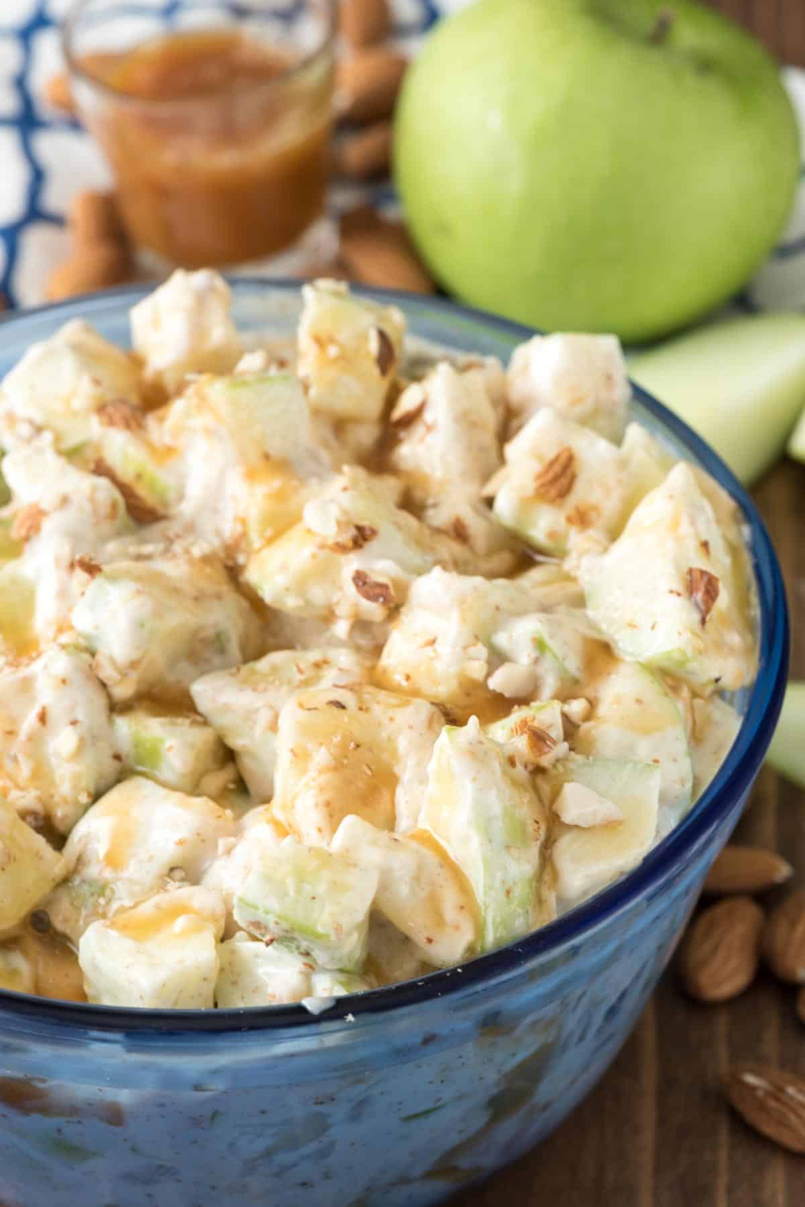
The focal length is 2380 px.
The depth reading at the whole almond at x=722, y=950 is 40cm.
